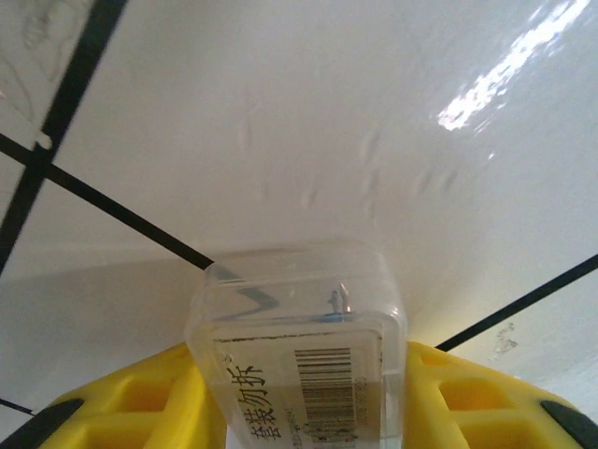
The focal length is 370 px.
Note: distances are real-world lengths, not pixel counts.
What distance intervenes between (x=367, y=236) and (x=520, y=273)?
0.04m

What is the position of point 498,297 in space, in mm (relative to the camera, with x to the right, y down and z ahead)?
(46, 16, 84)

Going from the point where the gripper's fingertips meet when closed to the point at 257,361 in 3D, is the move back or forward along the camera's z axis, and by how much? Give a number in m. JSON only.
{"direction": "back", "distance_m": 0.022}

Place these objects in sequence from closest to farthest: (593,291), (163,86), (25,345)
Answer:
(163,86)
(593,291)
(25,345)

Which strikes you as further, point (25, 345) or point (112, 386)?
point (25, 345)

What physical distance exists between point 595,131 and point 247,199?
0.06 metres

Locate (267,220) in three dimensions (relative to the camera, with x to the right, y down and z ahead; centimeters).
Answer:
(-0.6, -0.1, 7.5)

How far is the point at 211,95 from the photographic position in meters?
0.06

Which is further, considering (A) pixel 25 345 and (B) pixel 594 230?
(A) pixel 25 345

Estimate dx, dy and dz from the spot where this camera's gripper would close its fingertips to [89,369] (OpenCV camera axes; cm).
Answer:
(-6.4, 0.9, 1.7)

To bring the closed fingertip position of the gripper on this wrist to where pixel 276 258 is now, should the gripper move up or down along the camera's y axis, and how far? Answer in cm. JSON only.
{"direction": "up", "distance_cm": 2.7}

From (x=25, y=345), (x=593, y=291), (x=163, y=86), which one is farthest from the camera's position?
(x=25, y=345)

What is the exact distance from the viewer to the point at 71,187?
73 millimetres

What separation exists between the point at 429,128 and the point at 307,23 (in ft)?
0.09

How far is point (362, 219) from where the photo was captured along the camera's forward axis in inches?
2.90

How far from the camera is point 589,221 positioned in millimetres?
71

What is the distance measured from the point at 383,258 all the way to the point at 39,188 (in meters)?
0.07

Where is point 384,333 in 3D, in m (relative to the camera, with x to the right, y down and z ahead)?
(0.016, 0.019, 0.067)

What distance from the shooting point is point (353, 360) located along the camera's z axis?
71 mm

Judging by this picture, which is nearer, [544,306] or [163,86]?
[163,86]

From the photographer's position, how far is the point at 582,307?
85 millimetres

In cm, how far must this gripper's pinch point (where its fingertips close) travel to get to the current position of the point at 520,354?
5.7

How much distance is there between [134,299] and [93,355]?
0.03 m

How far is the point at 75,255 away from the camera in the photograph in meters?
0.08

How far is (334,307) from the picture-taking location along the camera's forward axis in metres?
0.07

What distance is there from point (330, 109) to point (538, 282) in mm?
61

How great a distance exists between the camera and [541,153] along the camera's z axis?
6.4 cm
